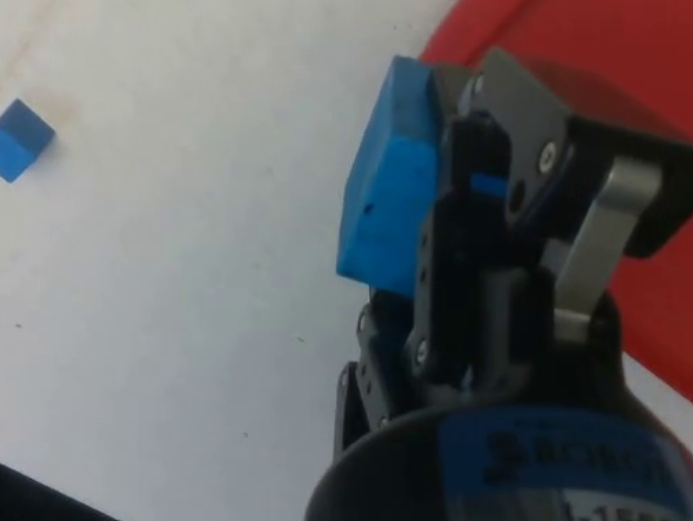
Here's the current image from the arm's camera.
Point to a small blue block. (11,139)
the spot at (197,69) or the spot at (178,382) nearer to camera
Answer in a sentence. In the comparison between the spot at (197,69) and the spot at (178,382), the closer to the camera is the spot at (197,69).
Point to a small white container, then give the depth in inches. I can't find the small white container in this picture.
